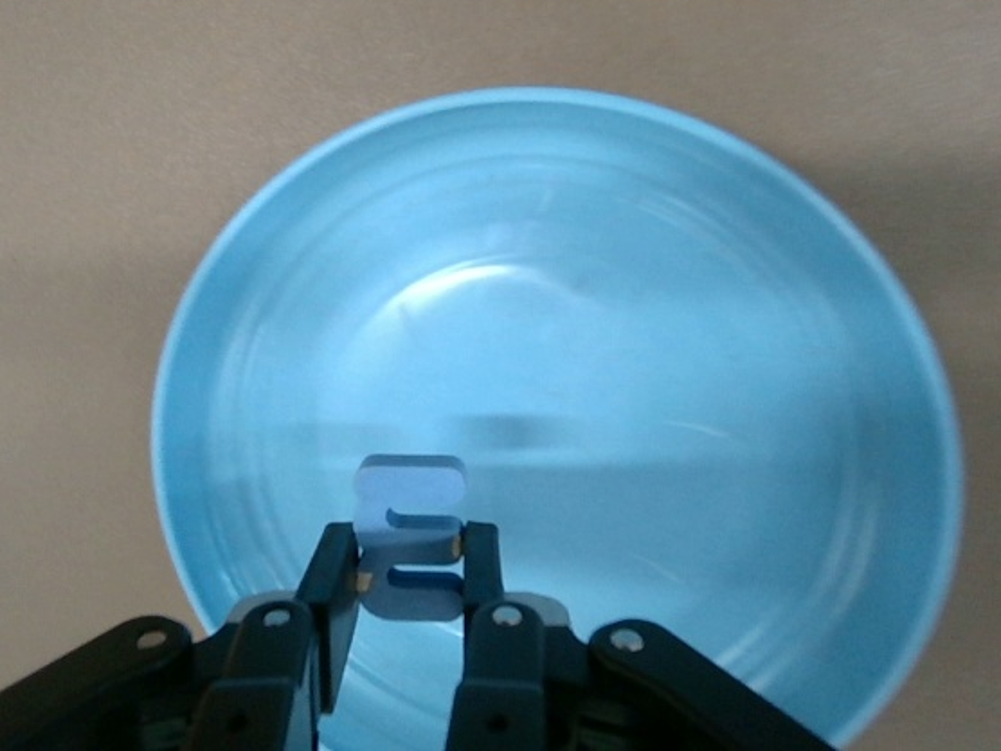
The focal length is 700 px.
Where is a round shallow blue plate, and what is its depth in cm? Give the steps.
Pixel: (573, 292)
Opposite edges: (174, 318), (961, 463)
Size in the image = sqrt((961 - 174)^2 + (463 - 318)^2) = 800 px
True size ≈ 18.8 cm
Depth = focal length * true size / size in the image = 700 * 18.8 / 800 = 16.4 cm
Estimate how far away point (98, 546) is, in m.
0.233
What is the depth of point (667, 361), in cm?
18.1
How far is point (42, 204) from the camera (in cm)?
21.1
